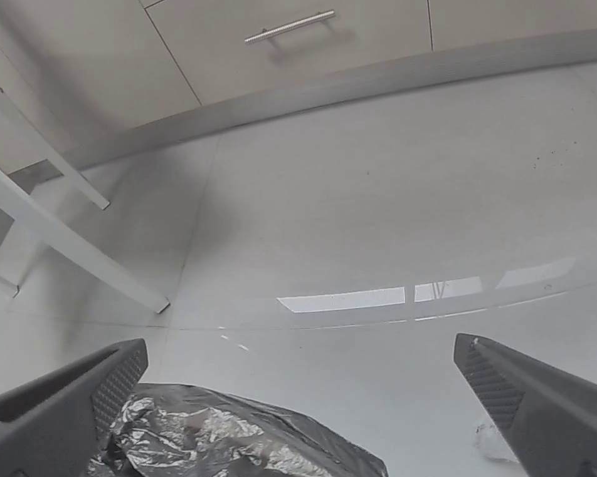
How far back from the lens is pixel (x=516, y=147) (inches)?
18.1 inches
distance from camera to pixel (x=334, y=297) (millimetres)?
440 millimetres
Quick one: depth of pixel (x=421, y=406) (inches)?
13.4 inches
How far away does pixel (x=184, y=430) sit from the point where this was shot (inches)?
6.0 inches
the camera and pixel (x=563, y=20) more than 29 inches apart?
no
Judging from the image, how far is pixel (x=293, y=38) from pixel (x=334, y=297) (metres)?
0.416 metres
